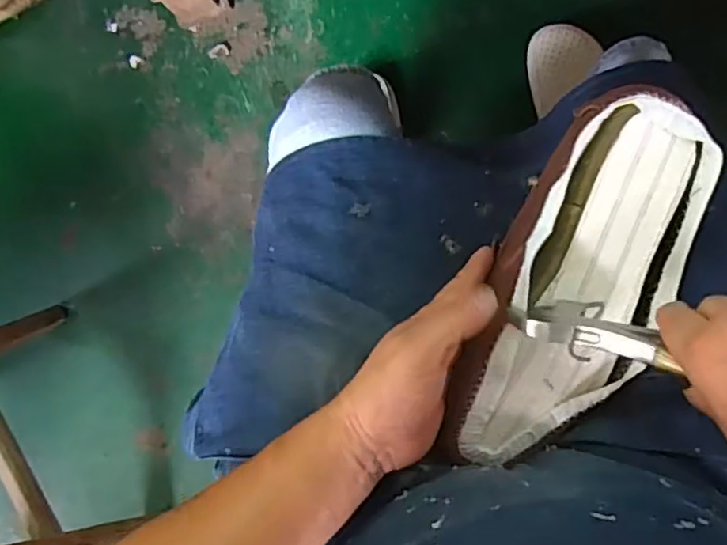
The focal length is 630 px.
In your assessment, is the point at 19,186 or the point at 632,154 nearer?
the point at 632,154

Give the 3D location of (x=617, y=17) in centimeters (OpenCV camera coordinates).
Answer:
(39.7, -39.8, 97.9)

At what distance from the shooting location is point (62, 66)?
1.101 m

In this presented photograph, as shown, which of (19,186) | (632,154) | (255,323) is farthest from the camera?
(19,186)

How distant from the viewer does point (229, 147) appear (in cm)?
105.4

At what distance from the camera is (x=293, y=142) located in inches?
19.18

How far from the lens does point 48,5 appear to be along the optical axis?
1.141m

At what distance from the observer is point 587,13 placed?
981mm

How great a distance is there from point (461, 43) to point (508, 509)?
32.74 inches

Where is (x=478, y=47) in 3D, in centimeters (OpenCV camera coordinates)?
(18.2, -35.7, 99.4)

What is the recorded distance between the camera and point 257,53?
1.058m

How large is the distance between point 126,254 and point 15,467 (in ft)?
1.255

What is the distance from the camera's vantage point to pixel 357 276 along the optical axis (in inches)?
17.88

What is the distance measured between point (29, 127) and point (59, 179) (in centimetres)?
10.5

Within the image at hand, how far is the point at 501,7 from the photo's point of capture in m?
0.992

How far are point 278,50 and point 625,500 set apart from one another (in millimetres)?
917

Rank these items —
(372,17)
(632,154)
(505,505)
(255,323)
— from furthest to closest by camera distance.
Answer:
(372,17) → (255,323) → (632,154) → (505,505)

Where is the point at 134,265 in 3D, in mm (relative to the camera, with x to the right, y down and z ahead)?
(-387, -12, 1073)

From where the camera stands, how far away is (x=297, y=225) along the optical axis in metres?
0.462

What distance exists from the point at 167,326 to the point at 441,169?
705mm

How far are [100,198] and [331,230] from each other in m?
0.782

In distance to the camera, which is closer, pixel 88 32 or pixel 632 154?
pixel 632 154

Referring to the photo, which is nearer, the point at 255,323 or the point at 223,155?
the point at 255,323
